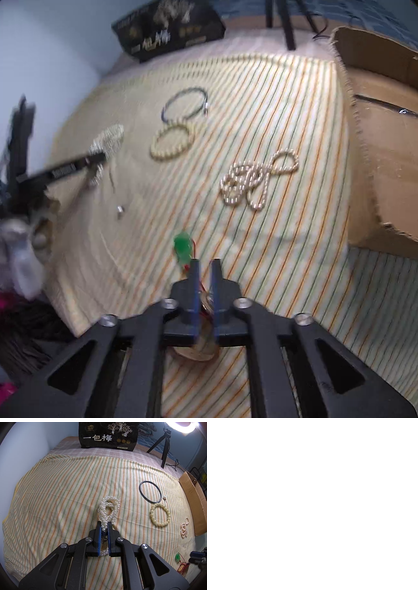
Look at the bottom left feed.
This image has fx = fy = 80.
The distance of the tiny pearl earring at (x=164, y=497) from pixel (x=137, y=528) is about 12 centimeters.
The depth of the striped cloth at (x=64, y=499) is 15 centimeters.
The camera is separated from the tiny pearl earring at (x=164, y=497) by 17 centimeters.
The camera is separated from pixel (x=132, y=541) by 12 centimeters.
